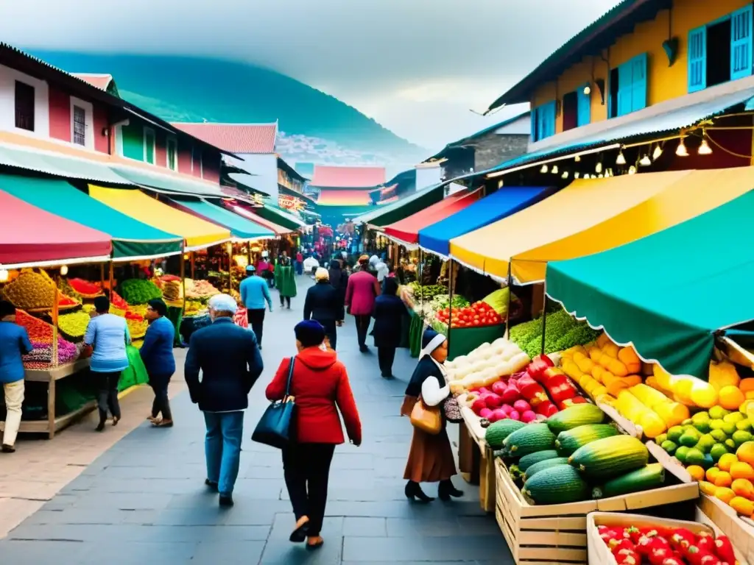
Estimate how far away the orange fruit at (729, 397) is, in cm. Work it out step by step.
Endpoints: (718, 397), (745, 397)
True span ~ 19.0 cm
Apparent span = 745 - 718 = 27 px
Focal length ~ 690 px
Distance = focal length * true span / apparent span = 690 * 19.0 / 27 = 485.6 cm
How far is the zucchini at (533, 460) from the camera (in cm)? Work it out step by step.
Endpoints: (517, 469), (556, 450)
True span ~ 32.5 cm
Apparent span = sqrt((556 - 517)**2 + (469 - 450)**2) = 43 px
Distance = focal length * true span / apparent span = 690 * 32.5 / 43 = 521.5 cm
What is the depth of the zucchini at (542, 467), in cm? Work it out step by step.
Endpoints: (523, 476), (567, 458)
True span ~ 33.7 cm
Apparent span = sqrt((567 - 523)**2 + (476 - 458)**2) = 48 px
Distance = focal length * true span / apparent span = 690 * 33.7 / 48 = 484.4 cm
